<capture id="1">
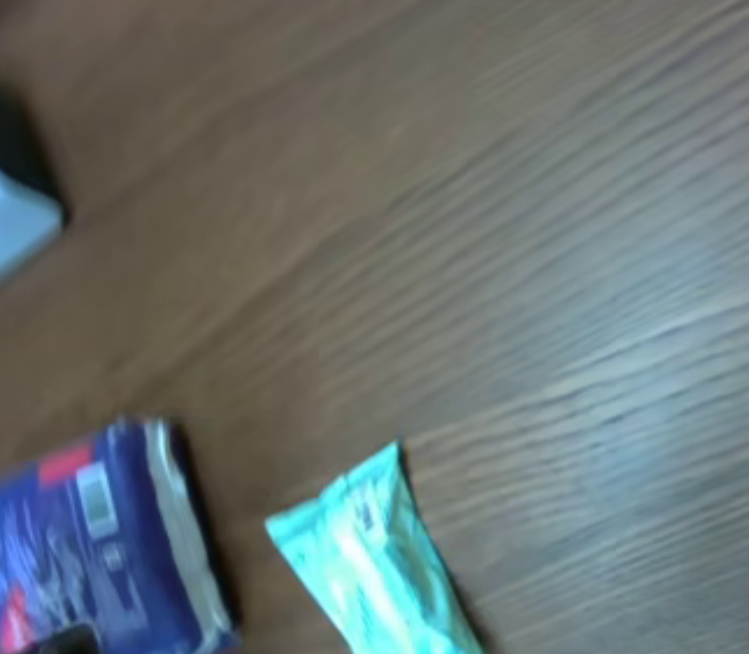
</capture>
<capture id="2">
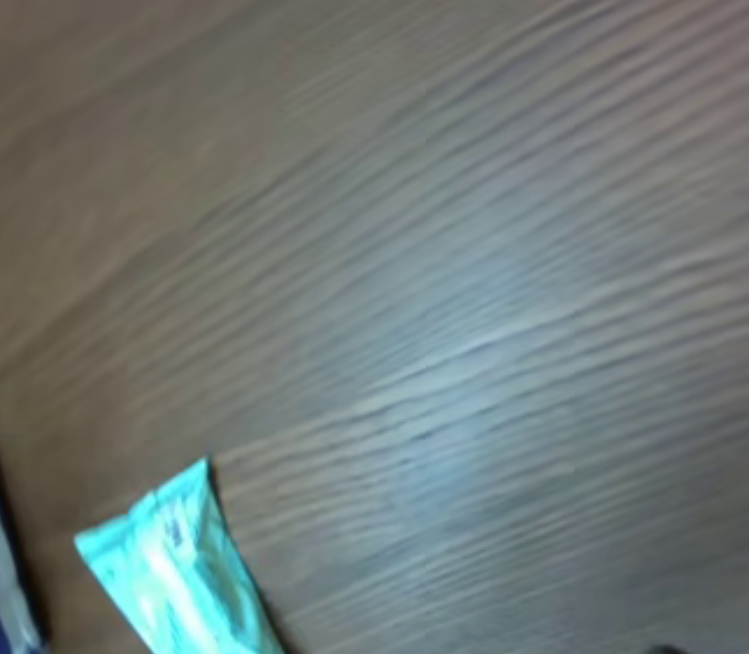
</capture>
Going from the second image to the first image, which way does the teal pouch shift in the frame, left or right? right
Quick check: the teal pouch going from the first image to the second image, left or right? left
